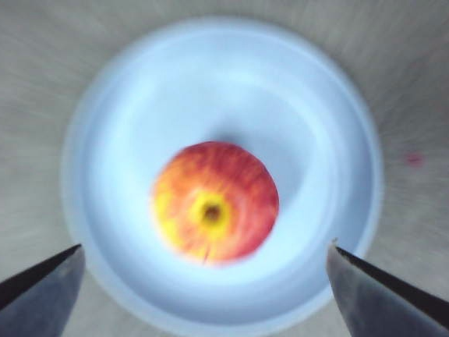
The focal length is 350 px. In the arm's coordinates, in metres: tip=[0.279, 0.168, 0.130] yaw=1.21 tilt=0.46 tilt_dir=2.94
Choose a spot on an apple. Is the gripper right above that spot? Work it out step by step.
Apple: at (215, 196)
Spot straight below the gripper: (217, 243)
Gap right in the image ≈ -0.001 m
Gap up in the image ≈ 0.024 m
Image right, in the arm's axes = (cos(yaw), sin(yaw)) = (cos(1.21), sin(1.21)) = (0.353, 0.936)
Image up, in the arm's axes = (-sin(yaw), cos(yaw)) = (-0.936, 0.353)
Move = gap right × image right + gap up × image up = -0.001 × (0.353, 0.936) + 0.024 × (-0.936, 0.353) = (-0.023, 0.008) m
Target = tip + move = (0.279, 0.168) + (-0.023, 0.008) = (0.256, 0.176) m
Length of the move = √((-0.023)² + 0.008²) = 0.024 m
Lined up (within 0.02 m)? 0.024 ≥ 0.02, so no
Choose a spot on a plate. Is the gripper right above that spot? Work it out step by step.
Plate: at (243, 82)
Spot straight below the gripper: (217, 243)
Gap right in the image ≈ 0.015 m
Gap up in the image ≈ 0.108 m
Image right, in the arm's axes = (cos(yaw), sin(yaw)) = (cos(1.21), sin(1.21)) = (0.353, 0.936)
Image up, in the arm's axes = (-sin(yaw), cos(yaw)) = (-0.936, 0.353)
Move = gap right × image right + gap up × image up = 0.015 × (0.353, 0.936) + 0.108 × (-0.936, 0.353) = (-0.096, 0.052) m
Target = tip + move = (0.279, 0.168) + (-0.096, 0.052) = (0.183, 0.220) m
Length of the move = √((-0.096)² + 0.052²) = 0.109 m
Lined up (within 0.02 m)? 0.109 ≥ 0.02, so no
